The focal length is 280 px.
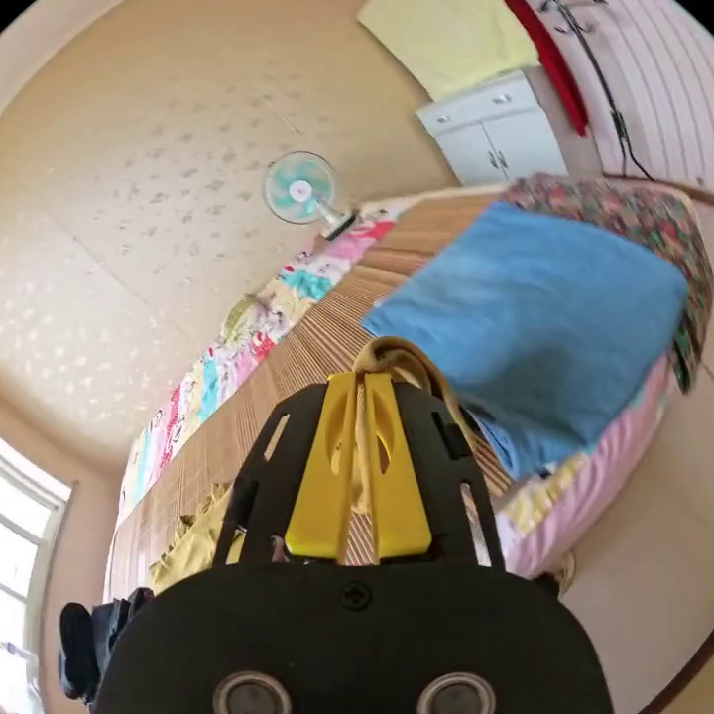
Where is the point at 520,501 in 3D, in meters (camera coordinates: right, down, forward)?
(0.193, 0.165, 0.265)

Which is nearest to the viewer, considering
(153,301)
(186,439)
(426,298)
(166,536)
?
(426,298)

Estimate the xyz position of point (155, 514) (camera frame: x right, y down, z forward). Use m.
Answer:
(-0.775, 0.579, 0.782)

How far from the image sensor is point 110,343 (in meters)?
1.319

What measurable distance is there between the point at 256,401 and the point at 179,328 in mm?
1058

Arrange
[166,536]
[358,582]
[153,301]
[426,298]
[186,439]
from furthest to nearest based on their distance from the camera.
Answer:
1. [153,301]
2. [186,439]
3. [166,536]
4. [426,298]
5. [358,582]

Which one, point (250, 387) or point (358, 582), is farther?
point (250, 387)

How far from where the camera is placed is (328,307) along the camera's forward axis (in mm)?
902

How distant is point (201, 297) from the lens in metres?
1.472

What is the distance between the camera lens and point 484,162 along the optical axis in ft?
4.222

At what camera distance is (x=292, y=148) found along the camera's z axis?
1.295 meters

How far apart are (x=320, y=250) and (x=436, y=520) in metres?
1.450

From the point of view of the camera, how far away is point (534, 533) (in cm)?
23.4

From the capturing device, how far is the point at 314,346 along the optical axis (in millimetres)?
793

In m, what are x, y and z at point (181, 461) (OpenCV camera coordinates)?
(-0.675, 0.388, 0.893)

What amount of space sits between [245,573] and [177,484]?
1.070 m

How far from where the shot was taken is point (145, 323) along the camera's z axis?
4.538ft

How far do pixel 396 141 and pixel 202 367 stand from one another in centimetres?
178.9

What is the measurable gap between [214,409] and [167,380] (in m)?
0.872

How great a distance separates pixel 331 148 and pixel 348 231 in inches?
23.68

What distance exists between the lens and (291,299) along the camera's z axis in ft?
3.967

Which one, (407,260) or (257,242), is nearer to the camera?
(407,260)
